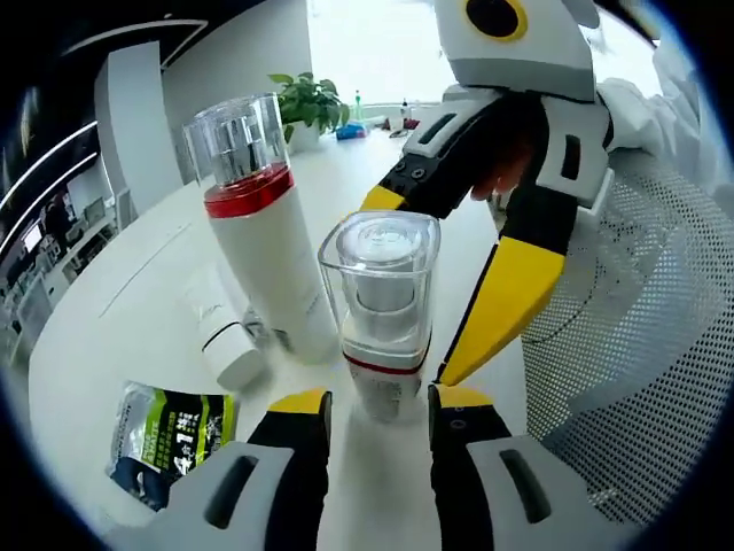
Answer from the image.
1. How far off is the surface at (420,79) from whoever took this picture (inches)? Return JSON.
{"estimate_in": 64.5}
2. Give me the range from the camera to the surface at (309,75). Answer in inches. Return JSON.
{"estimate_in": 28.2}
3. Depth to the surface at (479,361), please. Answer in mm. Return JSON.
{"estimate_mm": 64}
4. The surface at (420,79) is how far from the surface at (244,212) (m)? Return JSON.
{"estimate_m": 2.387}
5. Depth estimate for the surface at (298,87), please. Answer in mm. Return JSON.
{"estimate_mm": 659}
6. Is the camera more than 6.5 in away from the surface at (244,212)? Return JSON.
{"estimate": false}
